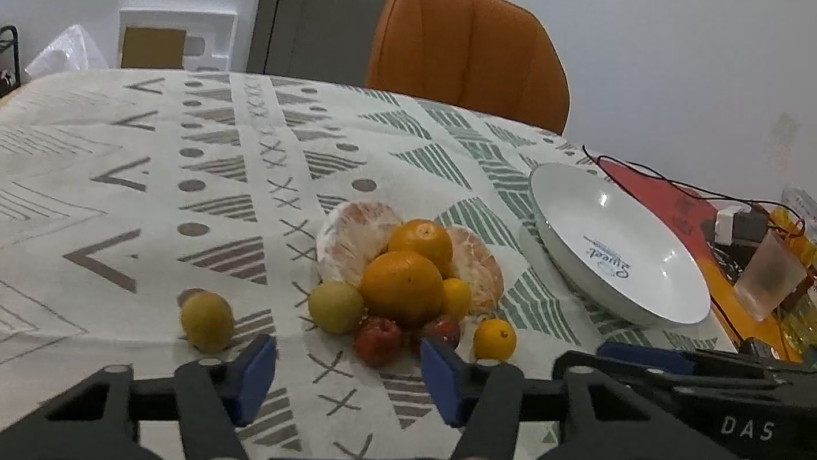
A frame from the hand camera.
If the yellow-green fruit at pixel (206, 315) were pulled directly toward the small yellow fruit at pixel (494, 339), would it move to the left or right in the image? Right.
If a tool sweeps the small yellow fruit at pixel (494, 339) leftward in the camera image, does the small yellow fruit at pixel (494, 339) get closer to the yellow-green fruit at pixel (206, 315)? Yes.
